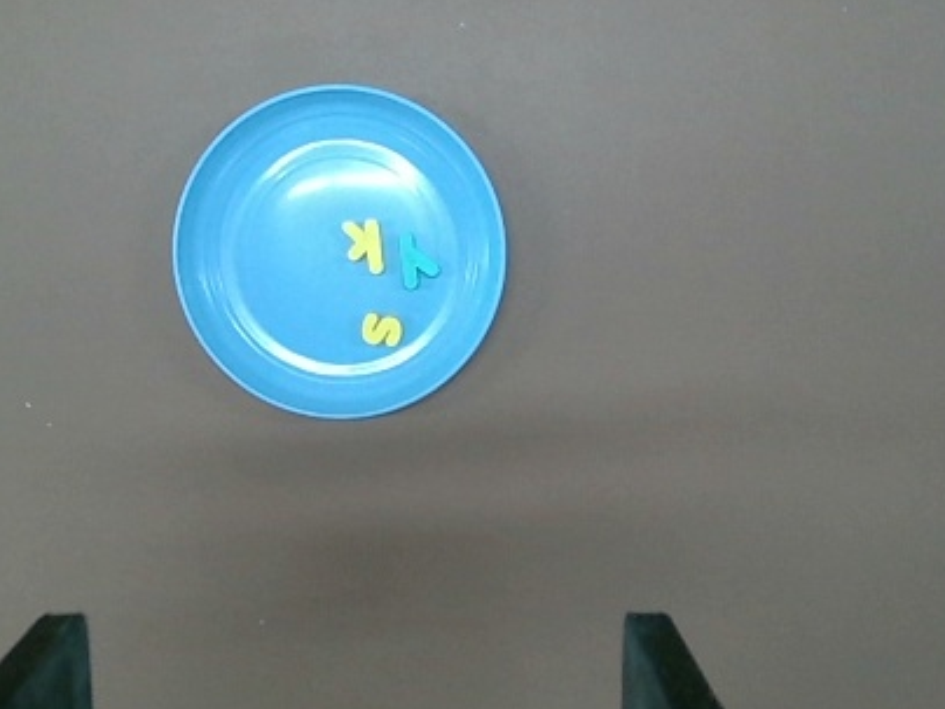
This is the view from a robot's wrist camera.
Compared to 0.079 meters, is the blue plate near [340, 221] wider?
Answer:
Yes.
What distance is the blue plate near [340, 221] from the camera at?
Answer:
Roughly 550 millimeters.
